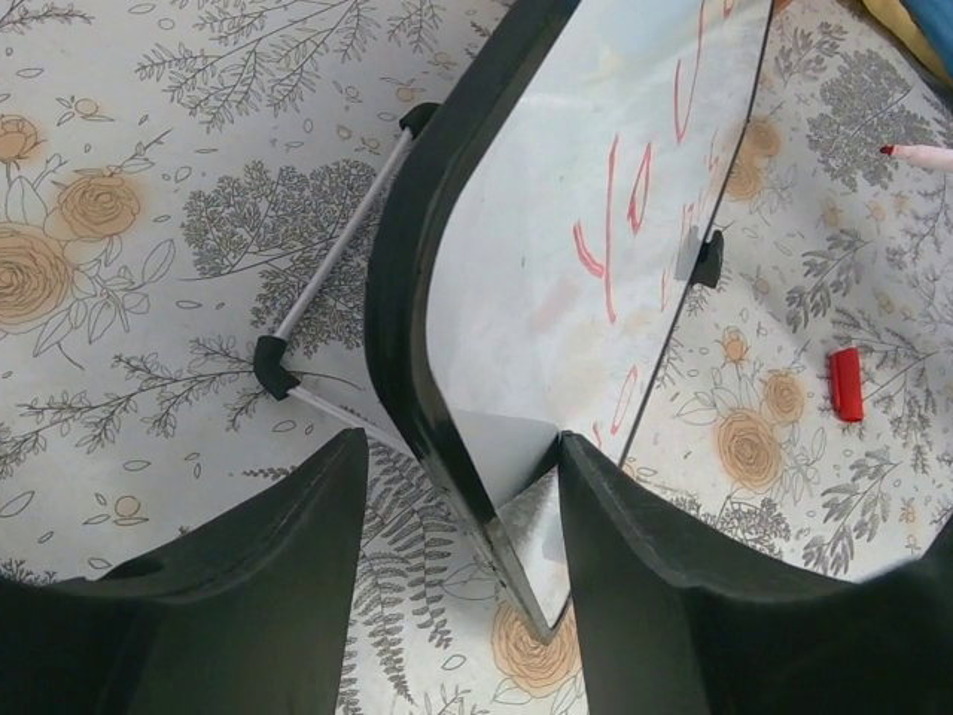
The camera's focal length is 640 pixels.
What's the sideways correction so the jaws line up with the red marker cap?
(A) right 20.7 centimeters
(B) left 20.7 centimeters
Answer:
A
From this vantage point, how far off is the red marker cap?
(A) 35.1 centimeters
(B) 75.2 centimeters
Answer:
A
